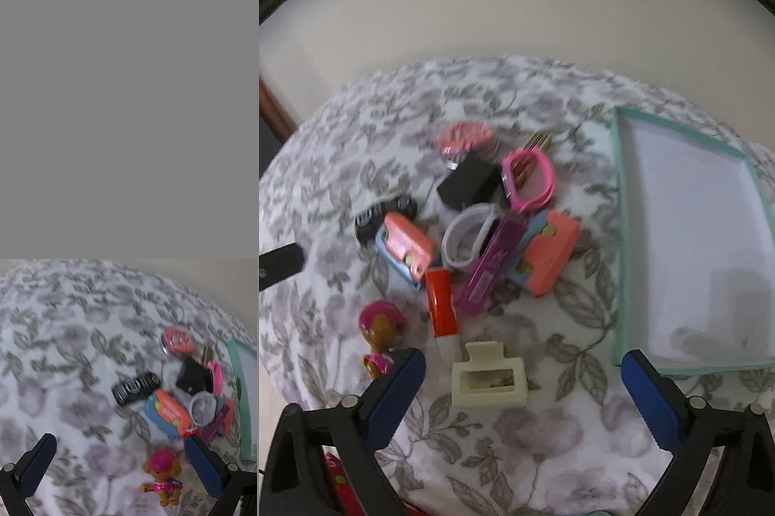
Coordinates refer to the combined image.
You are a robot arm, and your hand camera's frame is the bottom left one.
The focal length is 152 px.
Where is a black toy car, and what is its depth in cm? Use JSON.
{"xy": [137, 389], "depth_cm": 17.5}
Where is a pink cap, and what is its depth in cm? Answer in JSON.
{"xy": [161, 461], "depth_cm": 14.5}
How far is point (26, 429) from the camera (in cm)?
15.7
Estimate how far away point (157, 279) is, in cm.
36.0
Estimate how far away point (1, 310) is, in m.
0.226
